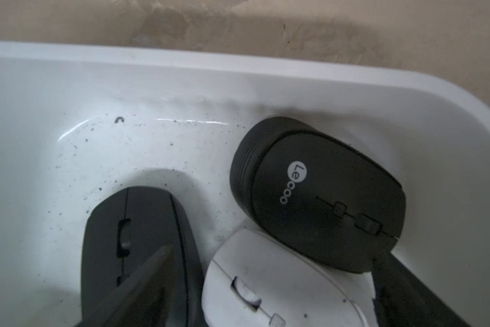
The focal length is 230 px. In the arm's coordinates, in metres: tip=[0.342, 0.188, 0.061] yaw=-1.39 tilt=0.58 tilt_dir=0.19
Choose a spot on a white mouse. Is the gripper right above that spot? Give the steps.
White mouse: at (268, 292)
Going straight down, the gripper lands at: (274, 242)
Error right in the picture ≈ -0.003 m
Error up in the picture ≈ -0.022 m
Picture right, in the arm's axes = (cos(yaw), sin(yaw)) = (cos(-1.39), sin(-1.39)) = (0.180, -0.984)
Picture up, in the arm's axes = (-sin(yaw), cos(yaw)) = (0.984, 0.180)
Move = error right × picture right + error up × picture up = -0.003 × (0.180, -0.984) + (-0.022) × (0.984, 0.180) = (-0.022, -0.001) m
Target = tip + move = (0.342, 0.188) + (-0.022, -0.001) = (0.320, 0.187) m
Distance to move = √((-0.022)² + (-0.001)²) = 0.022 m
Lined up (within 0.02 m)? 0.022 ≥ 0.02, so no
